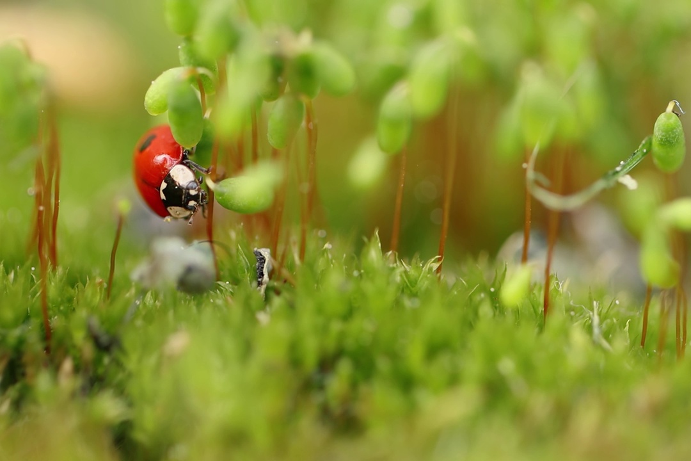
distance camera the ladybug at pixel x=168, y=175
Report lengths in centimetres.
5.6 centimetres
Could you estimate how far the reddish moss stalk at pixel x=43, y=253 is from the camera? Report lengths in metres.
0.052 metres
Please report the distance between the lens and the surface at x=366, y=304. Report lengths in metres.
0.050 metres
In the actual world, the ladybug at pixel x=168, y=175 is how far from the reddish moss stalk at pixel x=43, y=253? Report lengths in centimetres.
0.8 centimetres
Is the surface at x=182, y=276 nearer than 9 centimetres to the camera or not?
Yes
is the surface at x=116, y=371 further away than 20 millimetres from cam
Yes
